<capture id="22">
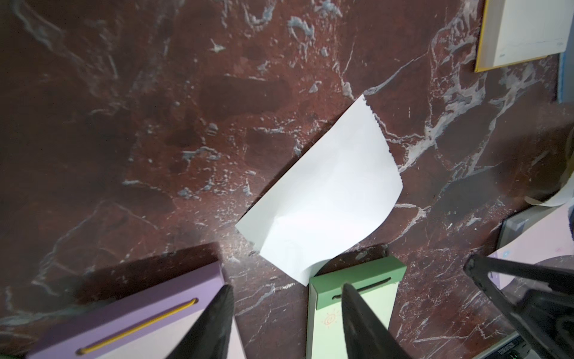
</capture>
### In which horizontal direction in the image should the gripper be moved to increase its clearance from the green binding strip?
left

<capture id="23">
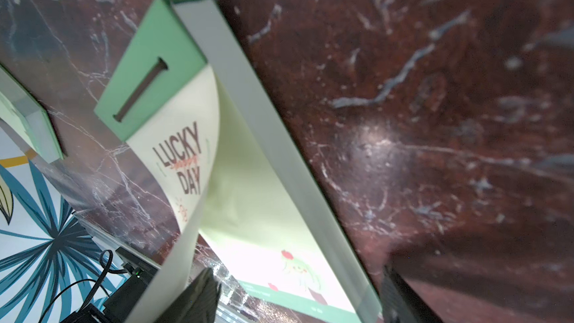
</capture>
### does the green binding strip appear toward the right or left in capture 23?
left

